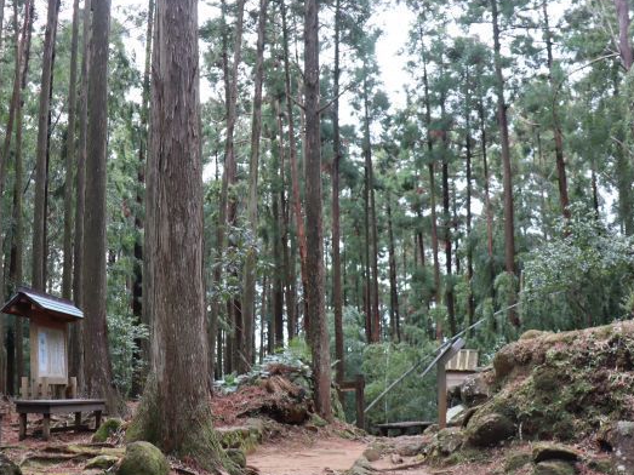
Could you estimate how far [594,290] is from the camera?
16491mm

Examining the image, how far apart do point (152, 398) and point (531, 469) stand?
4239mm

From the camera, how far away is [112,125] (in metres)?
24.6

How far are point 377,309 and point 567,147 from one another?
11.5 metres

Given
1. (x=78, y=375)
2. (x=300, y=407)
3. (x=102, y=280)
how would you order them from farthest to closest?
(x=78, y=375), (x=300, y=407), (x=102, y=280)

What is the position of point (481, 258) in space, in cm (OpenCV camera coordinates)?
(639, 85, 2639)

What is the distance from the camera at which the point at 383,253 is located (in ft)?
154

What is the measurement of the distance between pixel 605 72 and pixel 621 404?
16.5 meters

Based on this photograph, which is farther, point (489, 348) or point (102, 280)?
point (489, 348)

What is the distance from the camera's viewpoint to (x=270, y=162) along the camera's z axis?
30.0 metres

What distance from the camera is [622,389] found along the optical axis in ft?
25.9

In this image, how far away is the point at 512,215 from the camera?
74.4 ft

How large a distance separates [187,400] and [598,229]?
13.7 m

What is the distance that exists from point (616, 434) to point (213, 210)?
86.2 ft

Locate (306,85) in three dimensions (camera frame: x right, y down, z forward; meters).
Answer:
(-0.27, -3.43, 15.13)

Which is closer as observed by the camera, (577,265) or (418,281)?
(577,265)

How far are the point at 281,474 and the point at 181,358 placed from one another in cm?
211

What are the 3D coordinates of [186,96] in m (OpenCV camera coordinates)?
(-1.53, -1.64, 7.66)

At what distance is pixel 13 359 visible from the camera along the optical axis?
27251 millimetres

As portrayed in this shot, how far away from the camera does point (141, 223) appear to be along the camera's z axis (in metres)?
28.6

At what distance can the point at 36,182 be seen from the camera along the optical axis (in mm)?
16947

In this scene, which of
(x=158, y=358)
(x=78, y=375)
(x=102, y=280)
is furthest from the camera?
(x=78, y=375)

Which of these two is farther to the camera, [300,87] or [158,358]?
[300,87]
